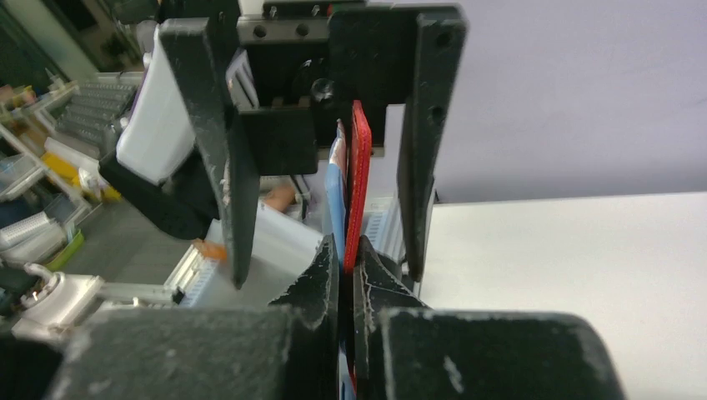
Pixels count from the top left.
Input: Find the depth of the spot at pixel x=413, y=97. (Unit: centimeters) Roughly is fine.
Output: 17
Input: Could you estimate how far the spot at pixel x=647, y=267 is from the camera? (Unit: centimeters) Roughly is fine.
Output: 50
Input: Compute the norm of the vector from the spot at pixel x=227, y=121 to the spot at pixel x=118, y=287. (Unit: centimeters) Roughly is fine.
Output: 87
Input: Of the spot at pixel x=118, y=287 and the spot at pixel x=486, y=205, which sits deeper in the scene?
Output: spot at pixel x=118, y=287
